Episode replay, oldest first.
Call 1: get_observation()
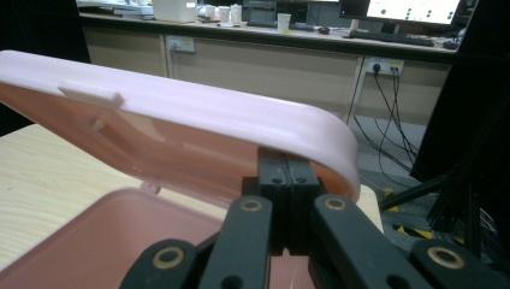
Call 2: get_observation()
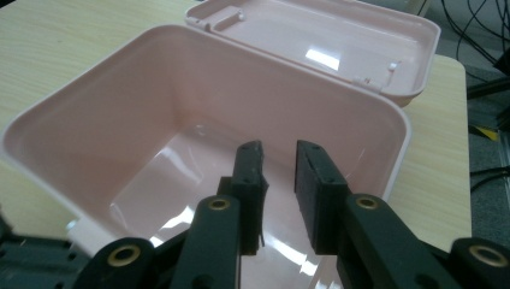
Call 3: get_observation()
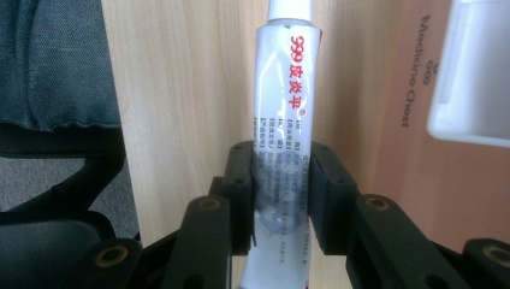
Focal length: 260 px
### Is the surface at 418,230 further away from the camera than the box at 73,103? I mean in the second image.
yes

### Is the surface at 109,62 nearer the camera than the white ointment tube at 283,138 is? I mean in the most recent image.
no

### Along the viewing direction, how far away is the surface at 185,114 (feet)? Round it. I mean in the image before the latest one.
1

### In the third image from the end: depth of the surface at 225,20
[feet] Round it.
5

